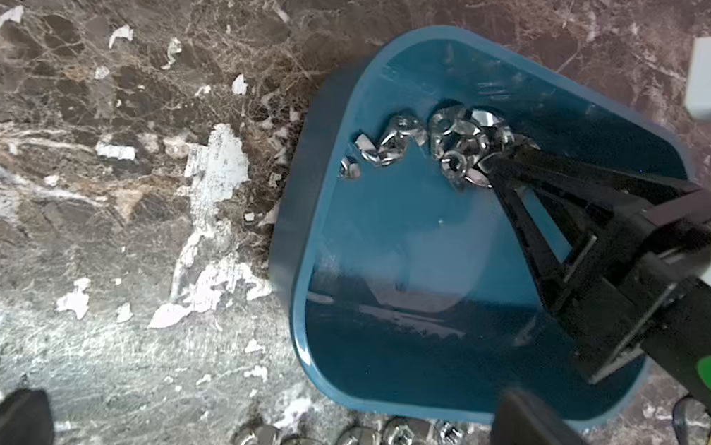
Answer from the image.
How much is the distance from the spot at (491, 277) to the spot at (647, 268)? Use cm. 12.2 centimeters
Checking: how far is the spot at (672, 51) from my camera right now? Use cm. 38.6 centimeters
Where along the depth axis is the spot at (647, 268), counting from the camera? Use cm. 22.5 centimeters
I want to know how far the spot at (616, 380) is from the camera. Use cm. 32.8 centimeters
